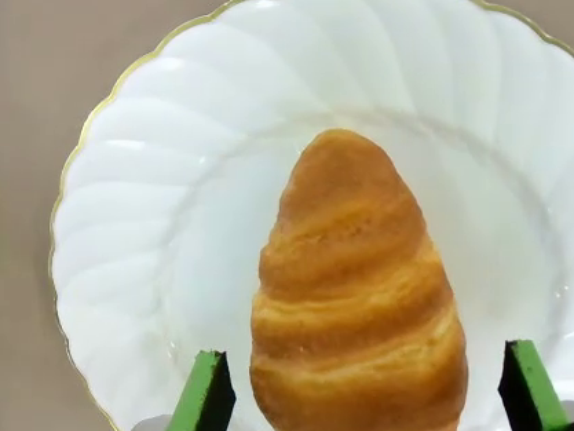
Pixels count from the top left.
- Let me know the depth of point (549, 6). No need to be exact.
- roughly 13 centimeters
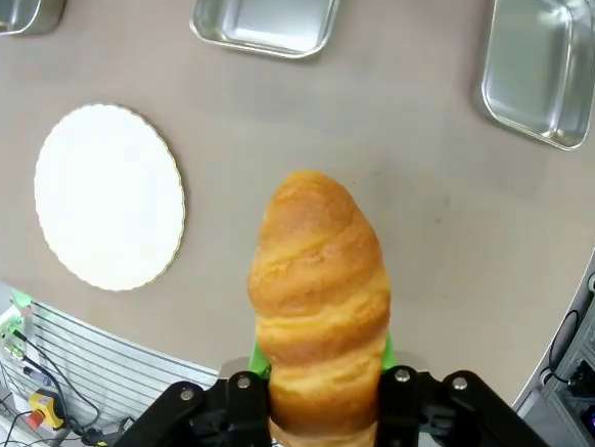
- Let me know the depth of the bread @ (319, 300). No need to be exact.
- roughly 10 centimeters
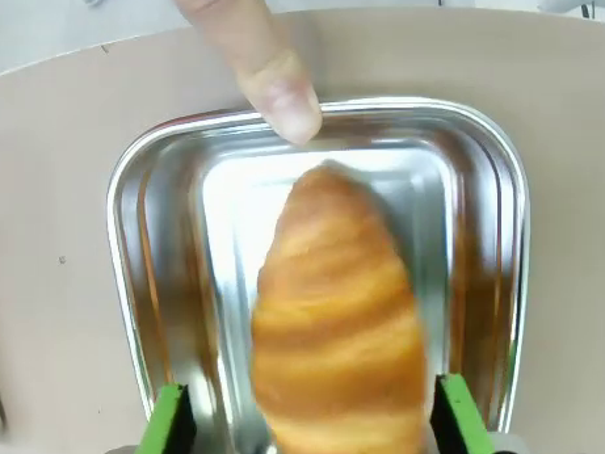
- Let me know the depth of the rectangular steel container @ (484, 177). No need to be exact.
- roughly 15 centimeters
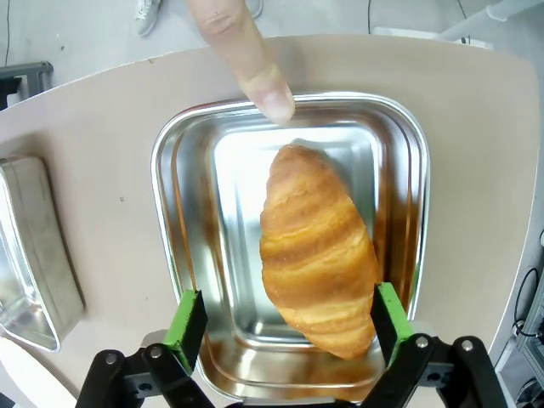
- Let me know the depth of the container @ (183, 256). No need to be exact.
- roughly 16 centimeters
